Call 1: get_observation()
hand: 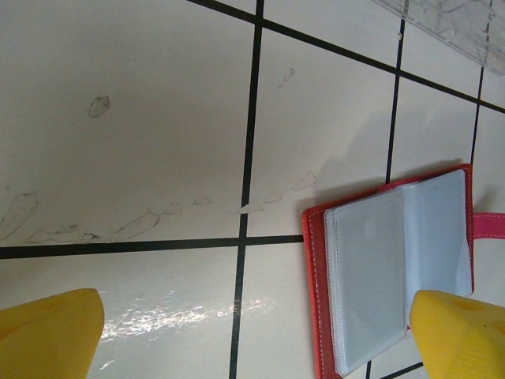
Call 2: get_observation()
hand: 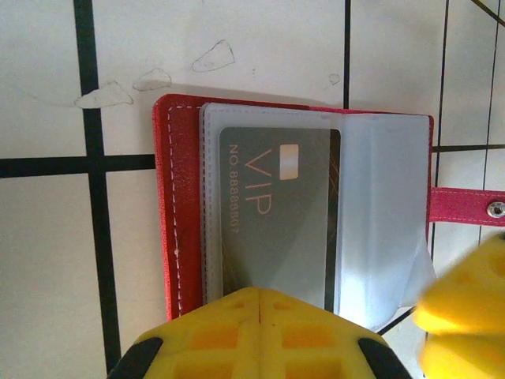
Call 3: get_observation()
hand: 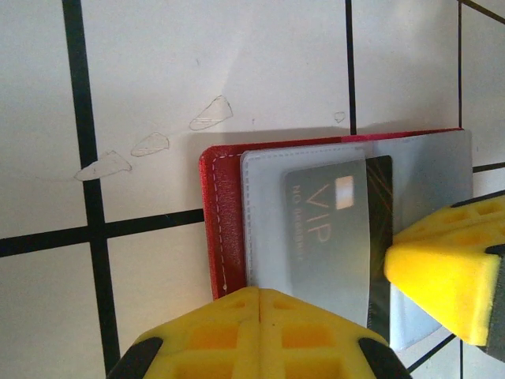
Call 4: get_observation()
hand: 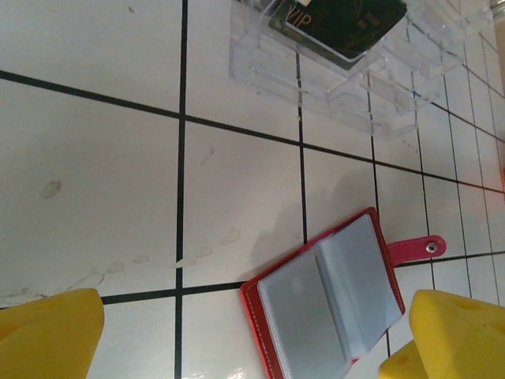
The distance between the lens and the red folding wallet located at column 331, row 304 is 226 mm.
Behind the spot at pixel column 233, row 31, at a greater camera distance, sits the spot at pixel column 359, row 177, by 67 mm.
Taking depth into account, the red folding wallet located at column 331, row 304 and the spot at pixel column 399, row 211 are 146 mm apart.
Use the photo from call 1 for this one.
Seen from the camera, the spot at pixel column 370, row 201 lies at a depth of 170 mm.
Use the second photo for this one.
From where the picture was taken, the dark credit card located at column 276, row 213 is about 97 mm away.
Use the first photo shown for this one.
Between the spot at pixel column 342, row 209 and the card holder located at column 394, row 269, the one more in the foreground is the spot at pixel column 342, row 209.
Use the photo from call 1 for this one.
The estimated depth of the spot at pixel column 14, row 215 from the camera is 101 mm.
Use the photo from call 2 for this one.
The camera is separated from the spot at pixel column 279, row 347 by 61 mm.
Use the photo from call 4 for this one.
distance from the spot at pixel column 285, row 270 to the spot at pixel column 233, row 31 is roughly 167 mm
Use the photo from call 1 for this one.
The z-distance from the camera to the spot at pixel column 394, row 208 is 182 mm.
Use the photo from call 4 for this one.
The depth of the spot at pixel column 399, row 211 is 319 mm.
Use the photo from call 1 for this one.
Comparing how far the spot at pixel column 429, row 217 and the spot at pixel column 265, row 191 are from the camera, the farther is the spot at pixel column 429, row 217.
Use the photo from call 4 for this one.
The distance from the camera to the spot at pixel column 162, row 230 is 168 mm.
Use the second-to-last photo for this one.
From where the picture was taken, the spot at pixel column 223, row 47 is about 94 mm away.
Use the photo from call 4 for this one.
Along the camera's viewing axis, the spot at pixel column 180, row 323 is 167 mm out.
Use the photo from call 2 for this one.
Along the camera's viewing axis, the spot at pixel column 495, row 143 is 271 mm out.
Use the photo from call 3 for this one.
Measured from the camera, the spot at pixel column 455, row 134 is 158 mm away.
